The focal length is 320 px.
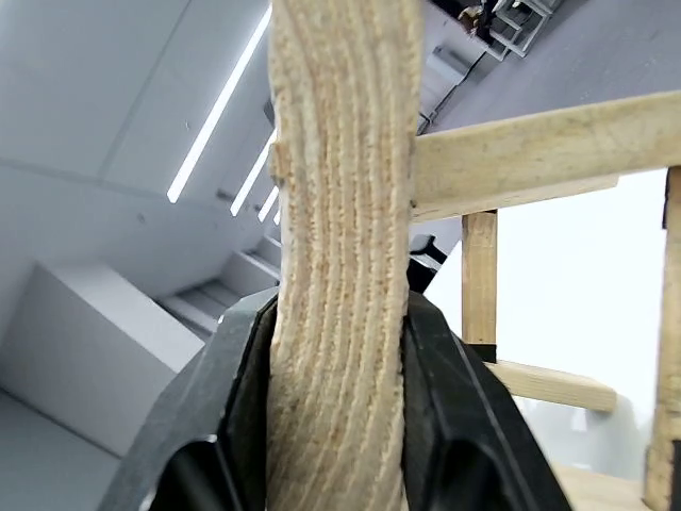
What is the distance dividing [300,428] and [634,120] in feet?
0.39

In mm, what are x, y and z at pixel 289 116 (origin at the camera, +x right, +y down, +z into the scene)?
(-10, -34, 70)

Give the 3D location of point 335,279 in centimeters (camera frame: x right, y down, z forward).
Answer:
(0.0, 0.1, 6.8)

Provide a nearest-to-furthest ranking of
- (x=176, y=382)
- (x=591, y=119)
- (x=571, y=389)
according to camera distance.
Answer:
(x=176, y=382)
(x=591, y=119)
(x=571, y=389)

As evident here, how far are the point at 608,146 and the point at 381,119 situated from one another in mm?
66

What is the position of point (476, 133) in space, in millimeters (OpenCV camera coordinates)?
(35, -36, 83)

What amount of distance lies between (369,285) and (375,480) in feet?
0.14

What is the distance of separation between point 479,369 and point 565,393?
24.1 cm

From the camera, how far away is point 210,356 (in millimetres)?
61

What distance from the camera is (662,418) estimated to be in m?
0.11

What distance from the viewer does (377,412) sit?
67 millimetres

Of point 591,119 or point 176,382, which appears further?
point 591,119

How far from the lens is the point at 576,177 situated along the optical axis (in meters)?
0.09

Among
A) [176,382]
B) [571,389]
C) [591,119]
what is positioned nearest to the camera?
[176,382]

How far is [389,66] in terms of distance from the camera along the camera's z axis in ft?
0.22

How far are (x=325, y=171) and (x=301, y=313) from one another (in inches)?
1.21

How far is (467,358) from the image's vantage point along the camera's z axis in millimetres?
62

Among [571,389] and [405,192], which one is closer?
[405,192]

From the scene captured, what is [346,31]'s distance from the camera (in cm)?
6.7

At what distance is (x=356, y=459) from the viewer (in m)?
0.07

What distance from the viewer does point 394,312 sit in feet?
0.22

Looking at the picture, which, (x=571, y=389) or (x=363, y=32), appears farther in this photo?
(x=571, y=389)

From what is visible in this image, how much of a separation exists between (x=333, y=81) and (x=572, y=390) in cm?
27.9
